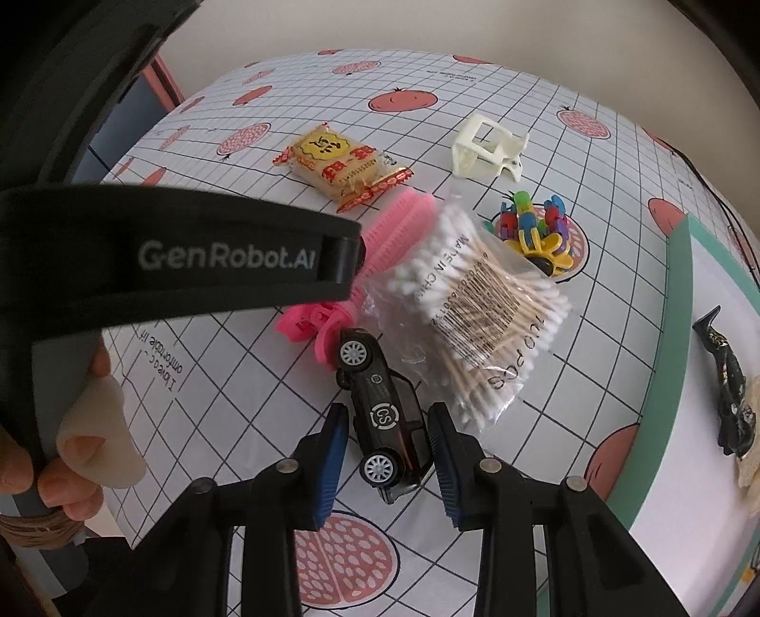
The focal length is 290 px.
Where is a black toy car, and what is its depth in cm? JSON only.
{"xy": [380, 403], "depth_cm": 10.5}
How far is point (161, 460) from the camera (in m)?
0.137
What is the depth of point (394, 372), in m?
0.115
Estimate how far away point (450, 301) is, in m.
0.099
